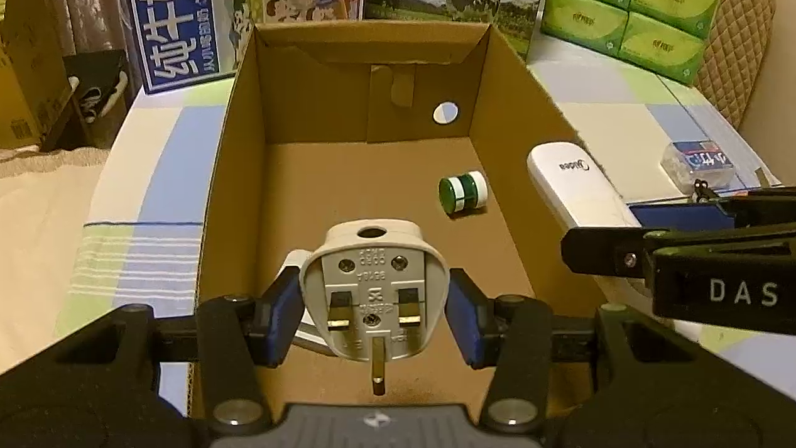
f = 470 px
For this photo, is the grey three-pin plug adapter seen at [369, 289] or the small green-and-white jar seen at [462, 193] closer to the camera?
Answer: The grey three-pin plug adapter, by the look of it.
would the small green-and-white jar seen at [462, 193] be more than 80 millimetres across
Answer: No
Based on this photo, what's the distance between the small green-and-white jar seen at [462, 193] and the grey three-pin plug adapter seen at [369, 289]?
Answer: ~10.0 inches
